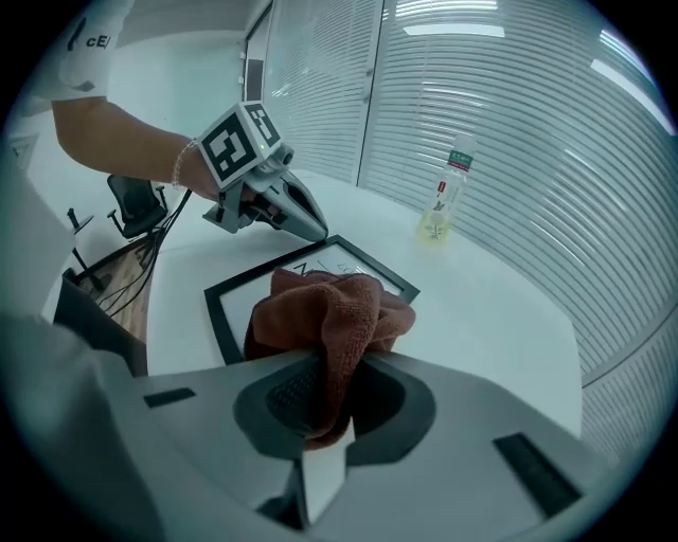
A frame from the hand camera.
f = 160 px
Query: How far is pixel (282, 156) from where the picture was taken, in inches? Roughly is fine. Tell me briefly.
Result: Pixel (282, 156) sits 7 in from the camera.
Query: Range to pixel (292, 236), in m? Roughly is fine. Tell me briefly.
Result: Pixel (292, 236) lies at roughly 0.26 m from the camera.
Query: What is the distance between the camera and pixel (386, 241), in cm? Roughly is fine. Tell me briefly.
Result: The distance from the camera to pixel (386, 241) is 28 cm.
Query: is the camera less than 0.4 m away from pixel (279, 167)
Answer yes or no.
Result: yes
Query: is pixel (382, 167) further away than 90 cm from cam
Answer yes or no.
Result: no
